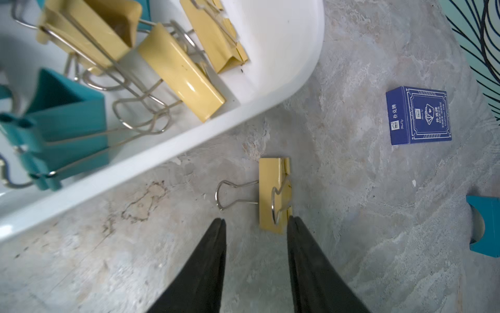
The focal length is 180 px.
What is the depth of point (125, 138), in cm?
11.1
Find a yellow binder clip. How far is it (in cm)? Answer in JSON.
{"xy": [270, 184], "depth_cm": 12.6}
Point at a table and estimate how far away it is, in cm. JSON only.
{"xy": [351, 176], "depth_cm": 17.9}
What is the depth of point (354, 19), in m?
0.210
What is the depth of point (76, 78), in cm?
10.0
